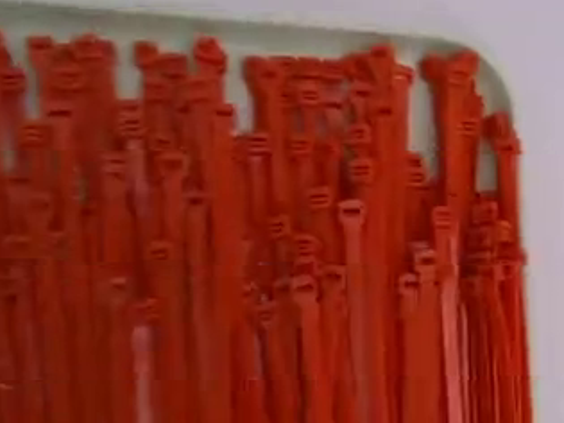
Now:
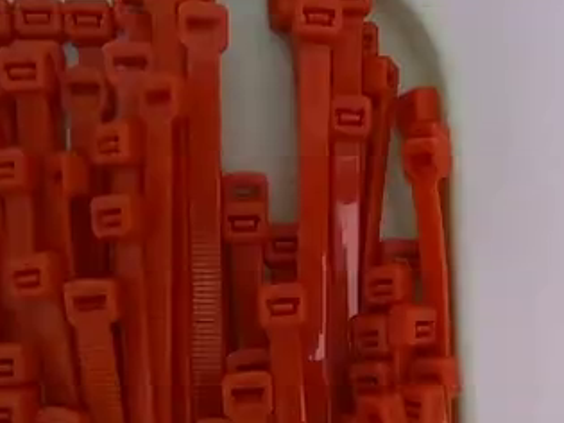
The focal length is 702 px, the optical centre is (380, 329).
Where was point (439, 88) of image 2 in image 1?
[508, 112]
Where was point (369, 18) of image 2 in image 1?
[473, 76]
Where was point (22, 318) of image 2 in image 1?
[310, 220]
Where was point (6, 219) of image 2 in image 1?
[301, 170]
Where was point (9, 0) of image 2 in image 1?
[296, 59]
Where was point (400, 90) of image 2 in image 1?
[485, 113]
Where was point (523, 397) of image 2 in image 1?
[547, 280]
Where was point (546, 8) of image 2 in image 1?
[555, 72]
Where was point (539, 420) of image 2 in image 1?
[556, 293]
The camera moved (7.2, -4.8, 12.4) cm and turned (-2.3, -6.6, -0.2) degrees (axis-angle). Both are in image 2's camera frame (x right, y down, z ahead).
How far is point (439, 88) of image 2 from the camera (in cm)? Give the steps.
Match in image 1: (508, 112)
Lens distortion: small
Without the rotation = (508, 112) rotated by (2.3, 6.6, 0.2) degrees = (597, 75)
Disparity in x = 597 - 439 = 158 px
Pixels from centre = 597 - 380 = 217 px
Depth = (focal length · move right - pixels from centre · move ahead) / disparity = (702 · 7.2 - 217 · 12.4) / 158 = (5054.4 - 2690.8) / 158 = 2363.6 / 158 = 15.0 cm
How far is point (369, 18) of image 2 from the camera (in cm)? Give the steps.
Match in image 1: (473, 76)
Lens distortion: small
Without the rotation = (473, 76) rotated by (2.3, 6.6, 0.2) degrees = (560, 38)
Disparity in x = 560 - 369 = 191 px
Pixels from centre = 560 - 380 = 180 px
Depth = (focal length · move right - pixels from centre · move ahead) / disparity = (702 · 7.2 - 180 · 12.4) / 191 = (5054.4 - 2232) / 191 = 2822.4 / 191 = 14.8 cm
